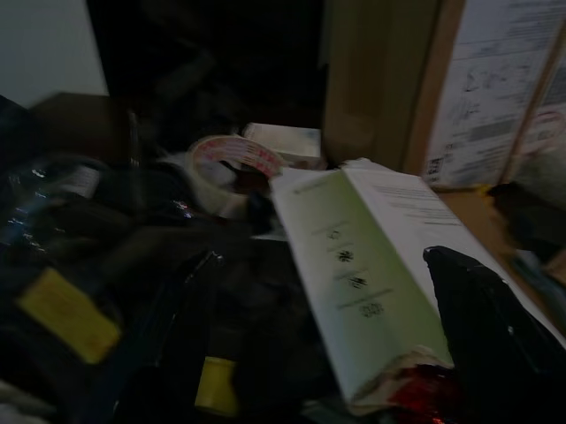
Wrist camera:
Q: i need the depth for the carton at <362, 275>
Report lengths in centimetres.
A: 16.5 centimetres
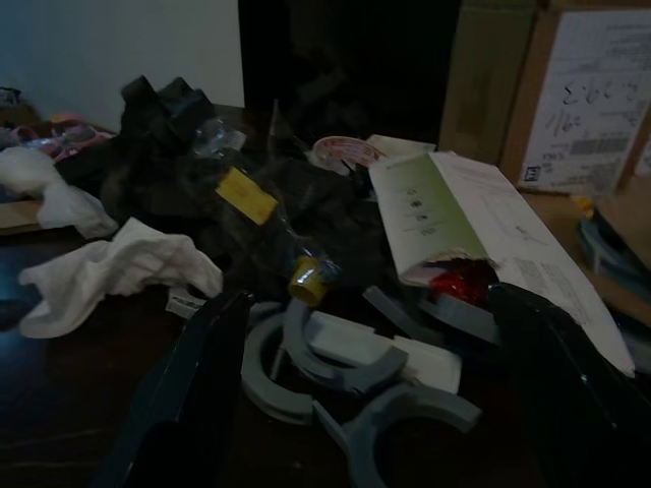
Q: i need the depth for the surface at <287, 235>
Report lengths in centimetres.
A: 25.1 centimetres
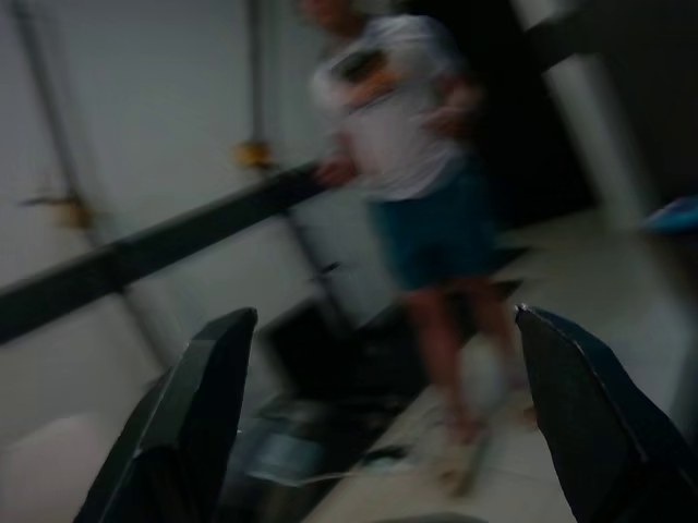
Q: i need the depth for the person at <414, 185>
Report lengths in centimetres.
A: 114.5 centimetres
